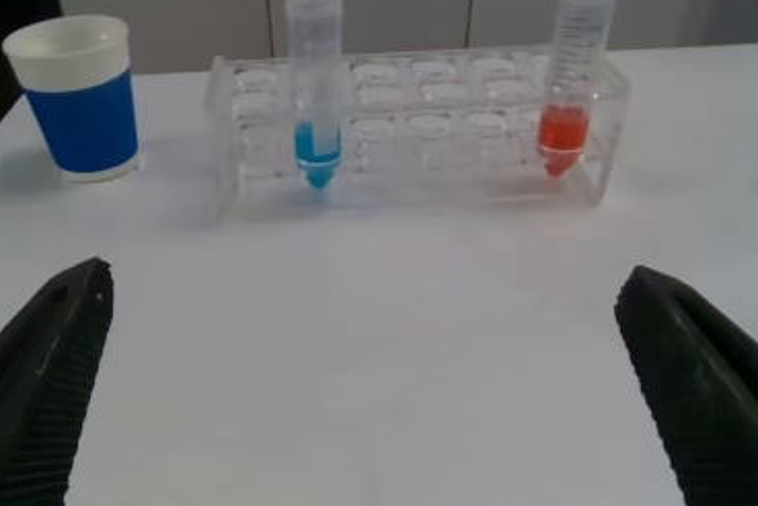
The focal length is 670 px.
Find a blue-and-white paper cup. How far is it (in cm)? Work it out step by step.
Location: (93, 83)
Endpoints: (64, 17), (76, 179)
Span in pixels = sqrt((76 - 64)^2 + (179 - 17)^2) = 162 px
Real span ≈ 10.8 cm
Depth = focal length * real span / span in pixels = 670 * 10.8 / 162 = 44.7 cm
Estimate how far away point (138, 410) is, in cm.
30.1
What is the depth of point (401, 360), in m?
0.316
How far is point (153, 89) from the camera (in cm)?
57.6
